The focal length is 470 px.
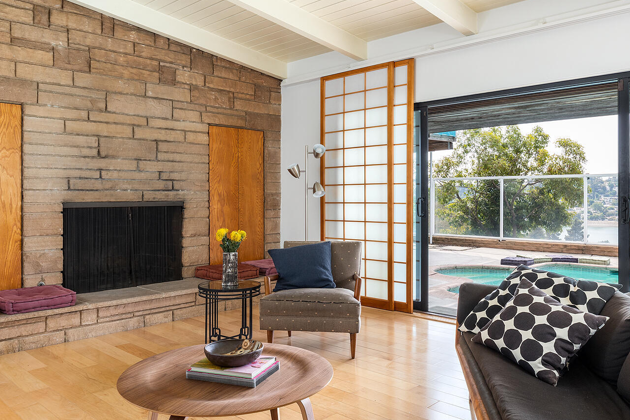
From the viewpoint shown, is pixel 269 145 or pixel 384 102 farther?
pixel 269 145

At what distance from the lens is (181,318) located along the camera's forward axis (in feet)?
14.9

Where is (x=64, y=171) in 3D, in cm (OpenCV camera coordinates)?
(-219, -34, 413)

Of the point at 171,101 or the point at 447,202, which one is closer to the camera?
the point at 171,101

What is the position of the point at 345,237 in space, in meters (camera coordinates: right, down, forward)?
(0.34, 0.30, 5.29)

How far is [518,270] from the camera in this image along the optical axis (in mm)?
2631

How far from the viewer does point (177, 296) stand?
14.7 feet

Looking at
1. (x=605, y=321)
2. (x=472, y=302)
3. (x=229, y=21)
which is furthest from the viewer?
(x=229, y=21)

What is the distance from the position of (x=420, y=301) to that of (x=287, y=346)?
2.60m

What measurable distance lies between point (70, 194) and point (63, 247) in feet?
1.56

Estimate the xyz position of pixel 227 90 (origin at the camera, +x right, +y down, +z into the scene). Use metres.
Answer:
(-0.99, -1.36, 5.34)

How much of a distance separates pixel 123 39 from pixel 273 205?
2.46m

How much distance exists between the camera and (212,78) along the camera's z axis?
5.20m

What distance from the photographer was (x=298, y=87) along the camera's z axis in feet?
18.8

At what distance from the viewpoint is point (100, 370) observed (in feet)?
10.4

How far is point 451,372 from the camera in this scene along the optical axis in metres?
3.12

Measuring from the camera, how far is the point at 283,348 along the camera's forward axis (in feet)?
7.90

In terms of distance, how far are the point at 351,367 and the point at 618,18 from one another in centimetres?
320

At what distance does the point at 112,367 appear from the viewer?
323cm

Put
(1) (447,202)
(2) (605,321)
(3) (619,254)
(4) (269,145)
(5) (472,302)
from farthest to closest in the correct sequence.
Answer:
(1) (447,202)
(4) (269,145)
(3) (619,254)
(5) (472,302)
(2) (605,321)

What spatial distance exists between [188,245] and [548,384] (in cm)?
387

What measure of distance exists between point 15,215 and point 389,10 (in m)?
3.64

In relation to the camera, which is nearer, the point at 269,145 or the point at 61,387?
the point at 61,387
